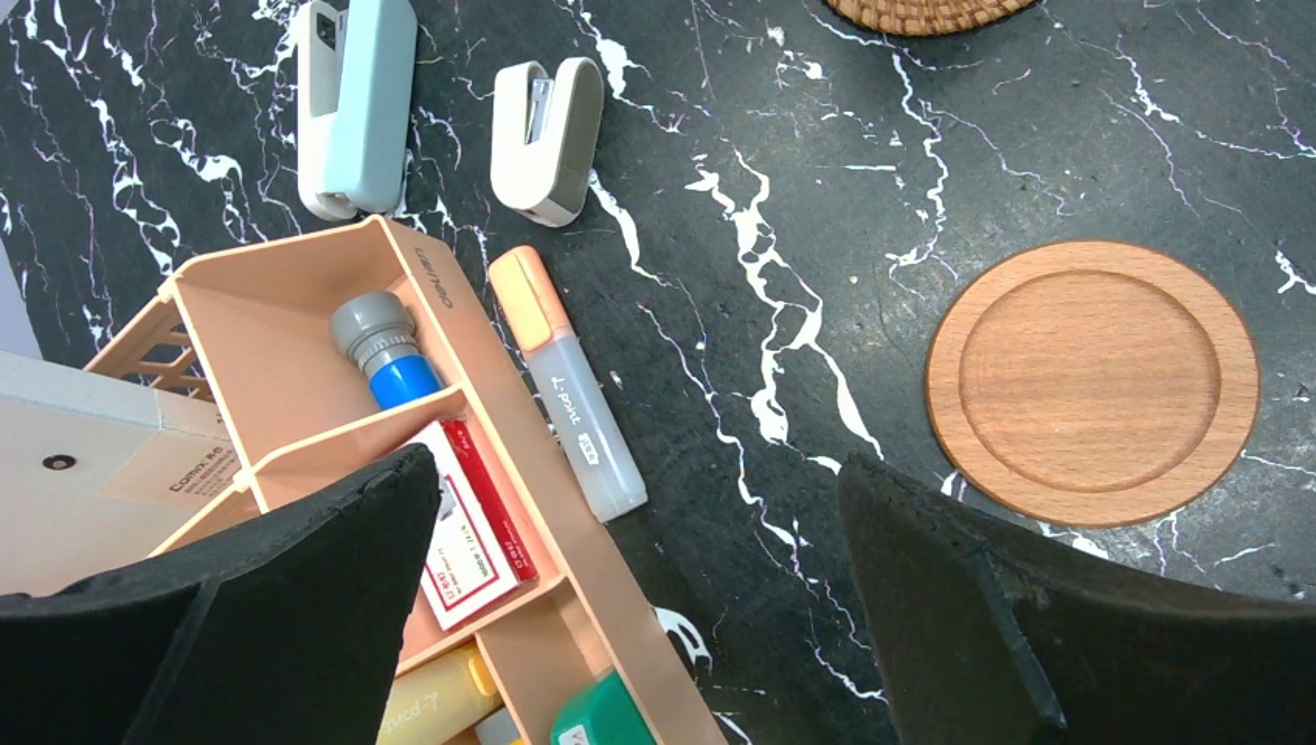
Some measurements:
If this photo were rotated 90 degrees counterclockwise, would the highlighter @ x=582, y=419 end up above or below the small bottle @ x=371, y=325?
Answer: Above.
With zero at the image's left edge, would a horizontal ruler reading at the highlighter @ x=582, y=419 exceed one at the small bottle @ x=371, y=325?
Answer: Yes.
